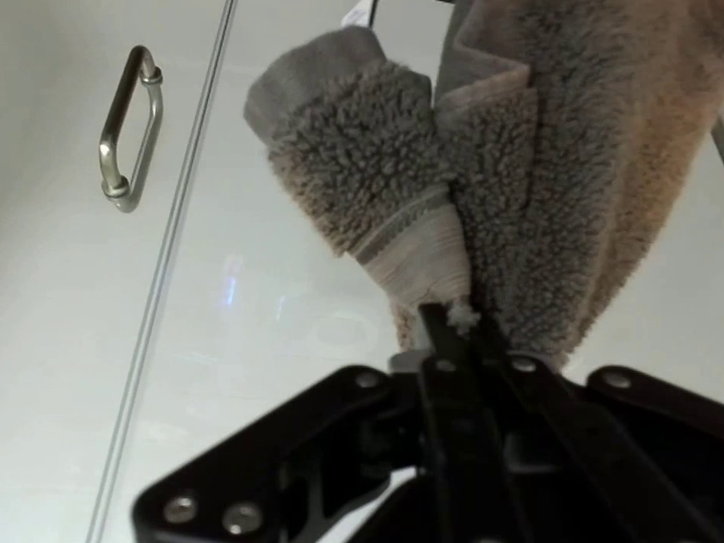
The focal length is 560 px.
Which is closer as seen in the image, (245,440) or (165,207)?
(245,440)

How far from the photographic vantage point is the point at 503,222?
16.1cm

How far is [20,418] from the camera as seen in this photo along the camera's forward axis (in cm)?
63.7

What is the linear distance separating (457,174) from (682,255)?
0.710 meters

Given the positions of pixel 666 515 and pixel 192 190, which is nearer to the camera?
pixel 666 515

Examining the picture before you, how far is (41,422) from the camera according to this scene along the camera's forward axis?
0.637 meters

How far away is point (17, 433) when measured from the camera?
0.630 meters

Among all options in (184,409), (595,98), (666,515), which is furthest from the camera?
(184,409)

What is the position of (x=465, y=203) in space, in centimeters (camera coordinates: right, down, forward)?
(3.0, -2.0, 16.4)

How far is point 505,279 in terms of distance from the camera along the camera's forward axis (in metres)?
0.162

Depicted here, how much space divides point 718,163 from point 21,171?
0.983 meters

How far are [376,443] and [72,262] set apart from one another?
70.5 centimetres

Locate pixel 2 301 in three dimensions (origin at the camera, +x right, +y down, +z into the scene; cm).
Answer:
(-44.5, 3.7, 69.2)

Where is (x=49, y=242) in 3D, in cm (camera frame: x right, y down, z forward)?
(-40.5, -3.8, 72.6)

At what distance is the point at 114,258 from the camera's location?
71.8 centimetres

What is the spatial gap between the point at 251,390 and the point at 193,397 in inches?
2.67

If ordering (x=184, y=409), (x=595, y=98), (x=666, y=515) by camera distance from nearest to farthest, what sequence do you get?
1. (x=666, y=515)
2. (x=595, y=98)
3. (x=184, y=409)

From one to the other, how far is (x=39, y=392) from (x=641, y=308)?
0.735 meters

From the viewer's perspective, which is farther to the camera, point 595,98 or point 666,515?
point 595,98

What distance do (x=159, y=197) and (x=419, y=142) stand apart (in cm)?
65.5

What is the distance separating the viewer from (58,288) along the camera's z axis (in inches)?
27.62

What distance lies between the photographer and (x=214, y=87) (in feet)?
2.663

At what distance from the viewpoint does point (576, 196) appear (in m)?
0.159
